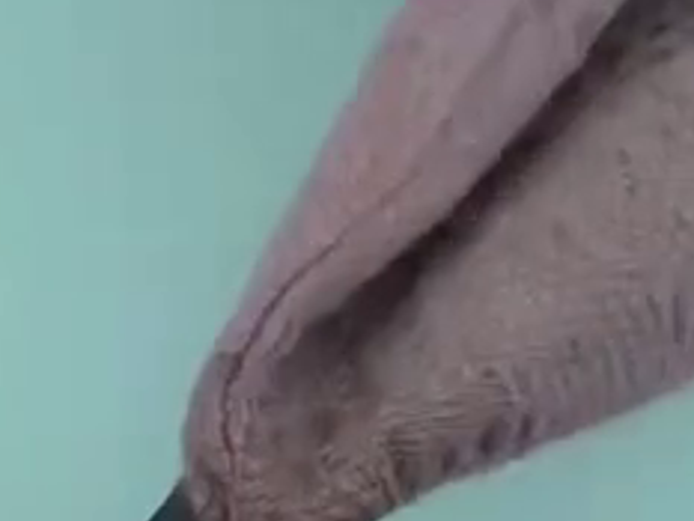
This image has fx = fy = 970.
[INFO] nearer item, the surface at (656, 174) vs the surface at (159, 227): the surface at (656, 174)
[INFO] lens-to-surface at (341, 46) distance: 43 centimeters
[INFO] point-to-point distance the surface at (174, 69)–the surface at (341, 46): 7 centimeters
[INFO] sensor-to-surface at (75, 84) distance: 43 centimeters
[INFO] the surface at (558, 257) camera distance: 11 centimeters
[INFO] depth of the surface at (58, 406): 41 centimeters
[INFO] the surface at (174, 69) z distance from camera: 43 centimeters
